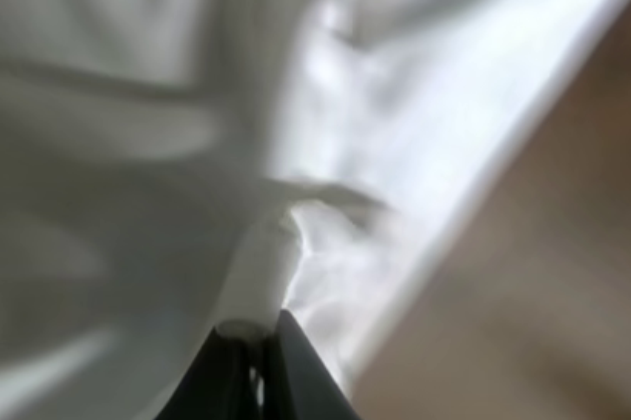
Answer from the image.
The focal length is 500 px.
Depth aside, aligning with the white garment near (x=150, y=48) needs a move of 2 centimeters left and 4 centimeters up.
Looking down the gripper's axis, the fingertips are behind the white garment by 4 centimeters.
